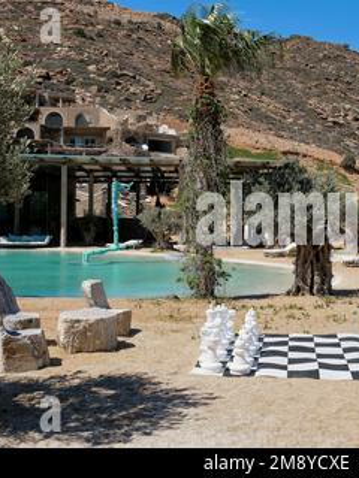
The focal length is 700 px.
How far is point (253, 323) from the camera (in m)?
9.469
